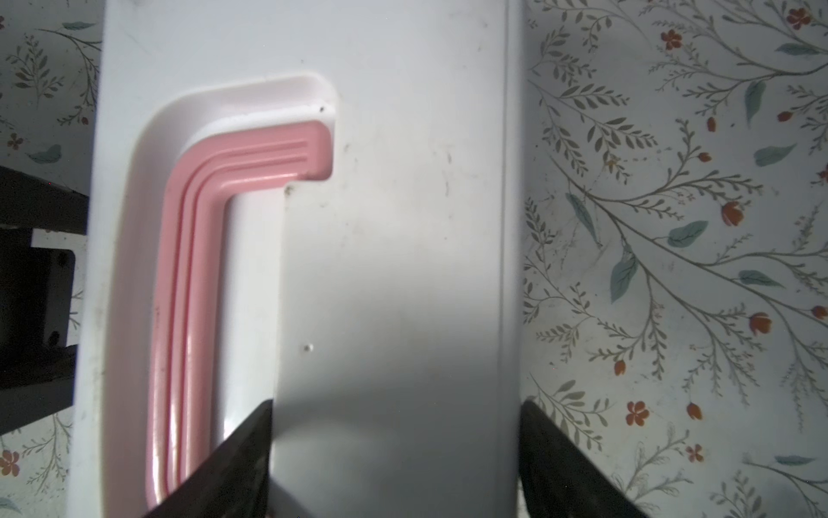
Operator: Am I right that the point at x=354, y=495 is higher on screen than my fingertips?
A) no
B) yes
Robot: A) no
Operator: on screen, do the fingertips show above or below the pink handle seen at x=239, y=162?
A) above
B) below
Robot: B) below
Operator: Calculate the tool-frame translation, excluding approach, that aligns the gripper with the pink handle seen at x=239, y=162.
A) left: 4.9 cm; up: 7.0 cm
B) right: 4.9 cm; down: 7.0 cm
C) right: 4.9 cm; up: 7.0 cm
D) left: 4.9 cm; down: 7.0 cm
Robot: A) left: 4.9 cm; up: 7.0 cm
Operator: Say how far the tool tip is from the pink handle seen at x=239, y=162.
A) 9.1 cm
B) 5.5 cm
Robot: A) 9.1 cm
